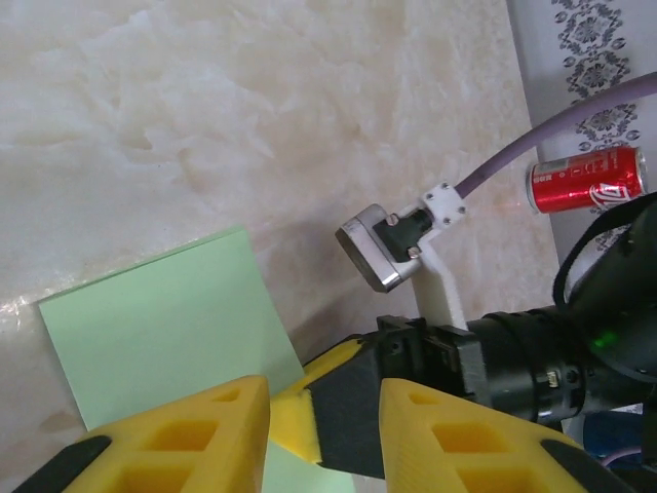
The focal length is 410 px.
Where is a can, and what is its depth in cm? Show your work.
Pixel: (606, 179)
Edge pixels: (581, 155), (592, 206)
Size in the image = sqrt((592 - 581)^2 + (206 - 155)^2) = 52 px
Real size: about 6.2 cm
Depth = focal length * real size / size in the image = 410 * 6.2 / 52 = 48.9 cm
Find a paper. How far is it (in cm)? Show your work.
Pixel: (181, 324)
Edge pixels: (69, 381), (271, 303)
Size in the image = sqrt((271 - 69)^2 + (381 - 303)^2) = 217 px
Real size: about 9.8 cm
Depth = focal length * real size / size in the image = 410 * 9.8 / 217 = 18.5 cm
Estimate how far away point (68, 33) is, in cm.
16.1
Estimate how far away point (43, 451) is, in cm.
14.4
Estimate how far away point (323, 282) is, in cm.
25.0
